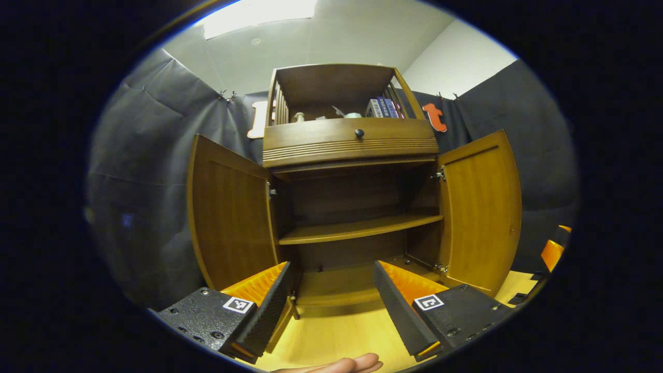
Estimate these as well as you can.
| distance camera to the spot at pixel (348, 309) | 43.8 centimeters. |
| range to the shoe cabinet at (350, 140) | 44.5 centimeters. |
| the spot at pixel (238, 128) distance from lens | 85.2 centimeters. |
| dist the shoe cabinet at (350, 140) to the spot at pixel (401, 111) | 44.7 centimeters. |
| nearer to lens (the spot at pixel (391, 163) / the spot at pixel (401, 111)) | The spot at pixel (391, 163). |
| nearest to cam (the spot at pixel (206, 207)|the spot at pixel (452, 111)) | The spot at pixel (206, 207). |
